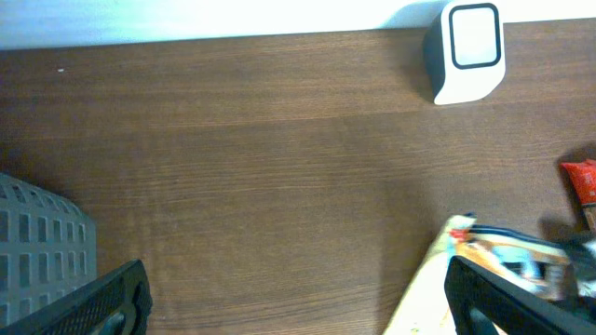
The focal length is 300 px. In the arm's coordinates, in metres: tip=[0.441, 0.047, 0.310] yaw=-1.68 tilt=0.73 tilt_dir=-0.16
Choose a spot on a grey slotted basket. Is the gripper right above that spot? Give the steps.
Grey slotted basket: pixel (48, 266)
Going straight down, the gripper lands at: (287, 257)
Error right in the picture ≈ -0.238 m
Error up in the picture ≈ -0.010 m
Picture right, in the arm's axes = (cos(yaw), sin(yaw)) = (cos(-1.68), sin(-1.68)) = (-0.109, -0.994)
Picture up, in the arm's axes = (-sin(yaw), cos(yaw)) = (0.994, -0.109)
Move = error right × picture right + error up × picture up = -0.238 × (-0.109, -0.994) + (-0.010) × (0.994, -0.109) = (0.016, 0.238) m
New position = tip + move = (0.441, 0.047) + (0.016, 0.238) = (0.457, 0.285) m
Length of the move = √(0.016² + 0.238²) = 0.239 m
Lined up (within 0.02 m)? 0.239 ≥ 0.02, so no
